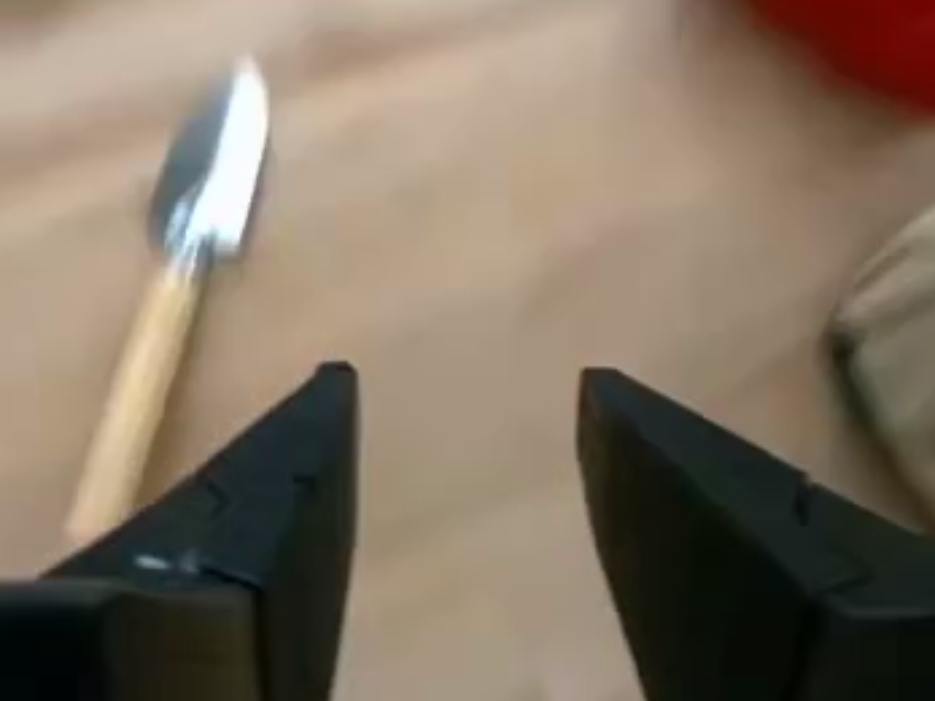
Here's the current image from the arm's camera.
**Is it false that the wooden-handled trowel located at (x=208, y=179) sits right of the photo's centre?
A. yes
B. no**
A.

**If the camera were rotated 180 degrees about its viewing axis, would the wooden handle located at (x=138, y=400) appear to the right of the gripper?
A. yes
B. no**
A.

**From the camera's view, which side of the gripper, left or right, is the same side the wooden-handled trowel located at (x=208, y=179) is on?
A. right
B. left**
B.

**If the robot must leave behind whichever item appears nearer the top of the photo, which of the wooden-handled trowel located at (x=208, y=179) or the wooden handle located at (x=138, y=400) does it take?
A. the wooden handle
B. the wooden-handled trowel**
A.

